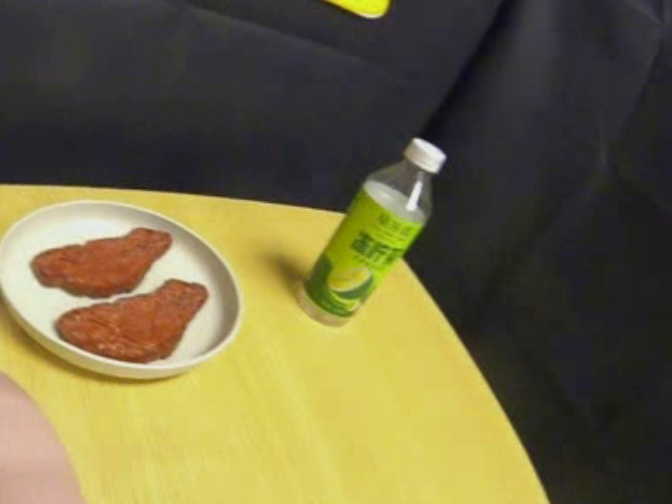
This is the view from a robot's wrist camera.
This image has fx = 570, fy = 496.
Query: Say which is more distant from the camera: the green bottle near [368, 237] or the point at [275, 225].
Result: The point at [275, 225]
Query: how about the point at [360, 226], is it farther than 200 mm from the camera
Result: Yes
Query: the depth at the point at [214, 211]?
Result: 615 mm
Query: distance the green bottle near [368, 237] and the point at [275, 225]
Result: 180 mm
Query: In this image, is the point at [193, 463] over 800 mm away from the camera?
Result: No
